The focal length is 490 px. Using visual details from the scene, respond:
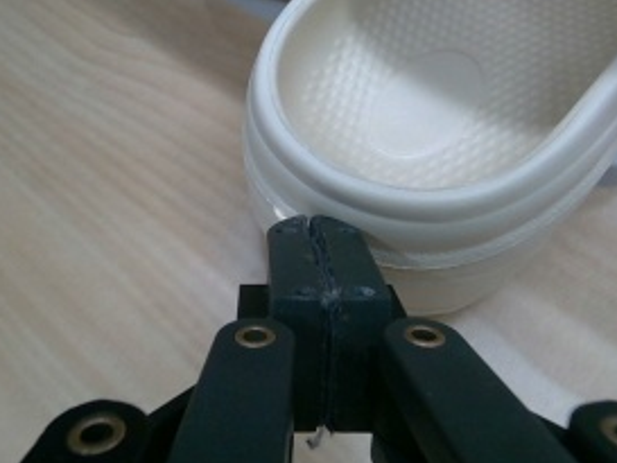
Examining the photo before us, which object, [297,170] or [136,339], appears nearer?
[297,170]

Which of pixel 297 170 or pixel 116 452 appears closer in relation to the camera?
pixel 116 452

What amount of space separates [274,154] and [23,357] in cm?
10.5

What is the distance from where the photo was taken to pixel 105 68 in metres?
0.20

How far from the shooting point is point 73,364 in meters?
0.14

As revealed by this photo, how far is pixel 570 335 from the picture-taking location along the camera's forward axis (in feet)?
0.48

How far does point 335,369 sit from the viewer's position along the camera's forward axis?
8.1cm

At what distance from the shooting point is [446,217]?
0.315 ft

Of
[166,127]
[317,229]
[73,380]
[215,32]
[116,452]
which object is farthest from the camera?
[215,32]

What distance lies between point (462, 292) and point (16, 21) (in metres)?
0.22

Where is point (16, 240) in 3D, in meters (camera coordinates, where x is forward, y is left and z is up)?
(0.164, 0.102, -0.003)

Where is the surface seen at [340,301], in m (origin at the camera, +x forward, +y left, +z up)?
(0.079, -0.005, -0.011)

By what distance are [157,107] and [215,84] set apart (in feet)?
0.08

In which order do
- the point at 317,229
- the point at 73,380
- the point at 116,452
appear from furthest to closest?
the point at 73,380
the point at 317,229
the point at 116,452

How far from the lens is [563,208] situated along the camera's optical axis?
0.363ft

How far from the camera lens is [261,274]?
0.16 metres

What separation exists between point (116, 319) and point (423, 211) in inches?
4.10

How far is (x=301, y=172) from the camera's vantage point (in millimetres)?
103

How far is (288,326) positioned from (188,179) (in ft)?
0.35

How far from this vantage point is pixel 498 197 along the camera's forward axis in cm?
9.5

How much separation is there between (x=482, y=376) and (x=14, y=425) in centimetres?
13.5

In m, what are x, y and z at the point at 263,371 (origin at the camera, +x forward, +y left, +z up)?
(0.066, 0.006, -0.019)

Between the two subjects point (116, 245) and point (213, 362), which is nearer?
point (213, 362)
